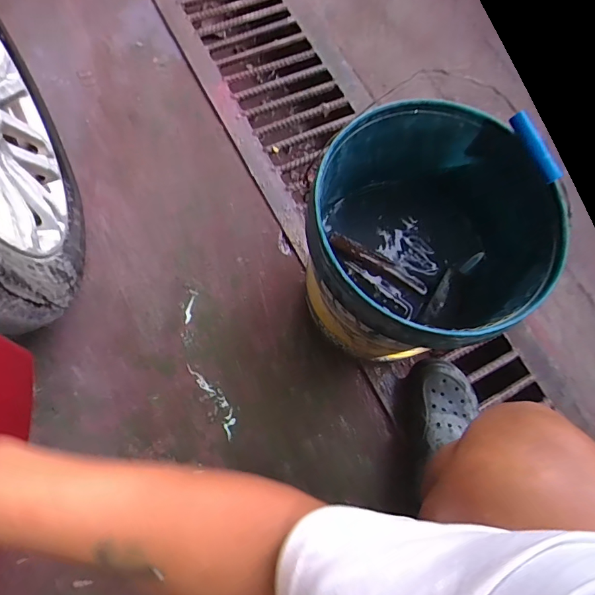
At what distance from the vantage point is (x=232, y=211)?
2.798 feet

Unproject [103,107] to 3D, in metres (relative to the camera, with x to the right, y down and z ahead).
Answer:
(-0.421, -0.412, 0.927)

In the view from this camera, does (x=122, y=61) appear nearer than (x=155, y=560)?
No

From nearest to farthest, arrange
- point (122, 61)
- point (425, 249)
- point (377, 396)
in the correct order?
point (425, 249) → point (377, 396) → point (122, 61)

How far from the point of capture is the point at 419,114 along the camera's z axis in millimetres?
597

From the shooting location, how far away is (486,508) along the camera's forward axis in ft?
0.882

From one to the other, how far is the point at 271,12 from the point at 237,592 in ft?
3.953

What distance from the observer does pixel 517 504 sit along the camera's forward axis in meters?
0.262

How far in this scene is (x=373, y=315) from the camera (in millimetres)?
470

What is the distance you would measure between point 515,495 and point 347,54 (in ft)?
3.502

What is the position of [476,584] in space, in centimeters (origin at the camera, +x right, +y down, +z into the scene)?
(9.2, 14.6, 21.8)

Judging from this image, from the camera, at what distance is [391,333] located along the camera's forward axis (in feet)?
1.599

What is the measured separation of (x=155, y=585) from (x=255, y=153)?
0.779 m

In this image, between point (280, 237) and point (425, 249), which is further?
point (280, 237)

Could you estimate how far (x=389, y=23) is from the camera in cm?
109.5

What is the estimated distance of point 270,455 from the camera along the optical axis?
731 millimetres

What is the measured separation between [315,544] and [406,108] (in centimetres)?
52.2

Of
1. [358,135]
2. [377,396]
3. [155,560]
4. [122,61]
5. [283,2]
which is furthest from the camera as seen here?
[283,2]

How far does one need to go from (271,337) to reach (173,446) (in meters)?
0.249

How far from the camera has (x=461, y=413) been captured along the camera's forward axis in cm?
71.2

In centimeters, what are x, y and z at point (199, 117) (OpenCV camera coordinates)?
(-21.2, -38.9, 92.4)

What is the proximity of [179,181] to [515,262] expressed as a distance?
25.37 inches
